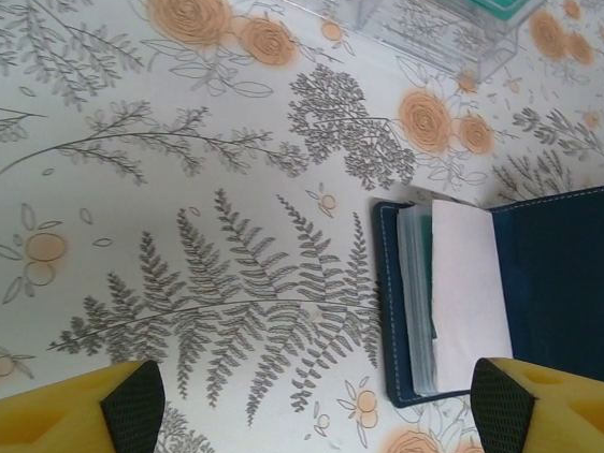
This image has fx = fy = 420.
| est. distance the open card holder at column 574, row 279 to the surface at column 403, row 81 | 14.7 centimeters. |
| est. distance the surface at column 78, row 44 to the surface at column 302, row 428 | 19.3 centimeters. |
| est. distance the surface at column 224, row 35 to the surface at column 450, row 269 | 16.5 centimeters. |
